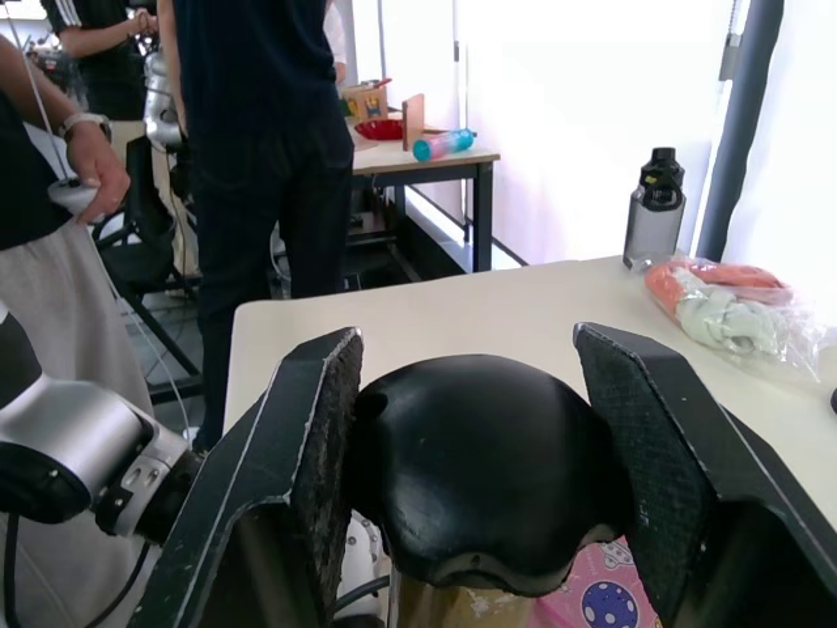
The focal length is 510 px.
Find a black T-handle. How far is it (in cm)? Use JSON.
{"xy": [478, 479], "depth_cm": 7.0}
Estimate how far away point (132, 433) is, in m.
0.316
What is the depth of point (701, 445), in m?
0.060
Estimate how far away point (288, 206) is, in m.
1.237
